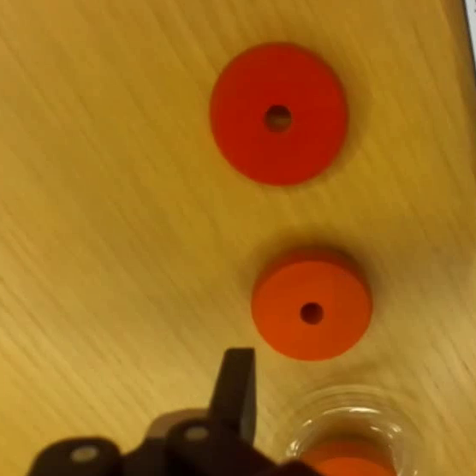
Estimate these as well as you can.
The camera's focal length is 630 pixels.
1. With the camera held level facing south, which way from centre lies the orange disc at <310, 296>, east or west?
[a] east [b] west
[b]
2. Which side of the photo, top or bottom, should a crop start from so that the orange disc at <310, 296> disappears before the reddish-orange disc at <276, 102>?
[a] bottom [b] top
[a]
